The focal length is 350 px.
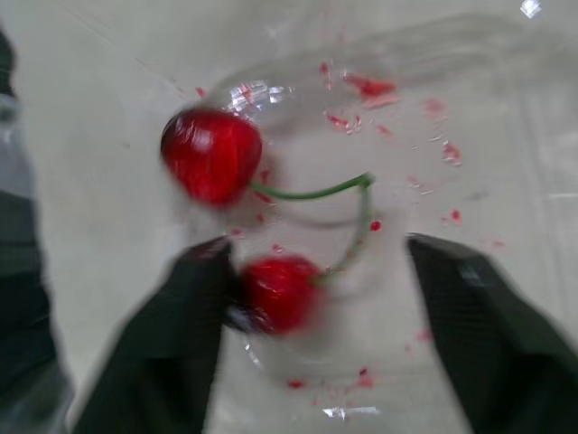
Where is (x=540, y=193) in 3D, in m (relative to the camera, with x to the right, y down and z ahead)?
(0.072, -0.006, 0.102)

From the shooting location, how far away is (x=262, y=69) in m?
0.117

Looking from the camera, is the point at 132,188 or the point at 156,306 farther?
the point at 132,188

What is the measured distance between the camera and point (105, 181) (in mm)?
124

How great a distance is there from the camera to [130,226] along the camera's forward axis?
0.122 m

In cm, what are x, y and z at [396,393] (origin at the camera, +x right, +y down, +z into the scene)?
(3.2, 5.4, 10.7)

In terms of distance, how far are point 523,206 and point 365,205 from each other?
4.5cm

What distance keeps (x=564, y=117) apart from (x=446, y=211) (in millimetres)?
42

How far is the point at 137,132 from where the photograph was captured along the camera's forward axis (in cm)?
12.3

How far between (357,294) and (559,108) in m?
0.079

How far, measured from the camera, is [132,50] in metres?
0.124

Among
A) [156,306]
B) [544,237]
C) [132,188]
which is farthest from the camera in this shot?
[132,188]

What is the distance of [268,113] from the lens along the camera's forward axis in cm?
11.7

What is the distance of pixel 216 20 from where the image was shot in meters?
0.120

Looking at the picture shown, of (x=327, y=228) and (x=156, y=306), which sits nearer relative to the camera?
(x=156, y=306)

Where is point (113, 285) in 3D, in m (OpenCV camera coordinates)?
(-0.062, 0.024, 0.123)

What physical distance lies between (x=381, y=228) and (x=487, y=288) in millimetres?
42

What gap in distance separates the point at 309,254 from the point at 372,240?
0.79 inches

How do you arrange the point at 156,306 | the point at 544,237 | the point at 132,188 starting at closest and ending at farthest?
1. the point at 156,306
2. the point at 544,237
3. the point at 132,188

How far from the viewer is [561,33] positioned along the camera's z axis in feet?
0.331

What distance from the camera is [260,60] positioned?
0.384 ft

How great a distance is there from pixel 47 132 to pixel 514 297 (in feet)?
0.500
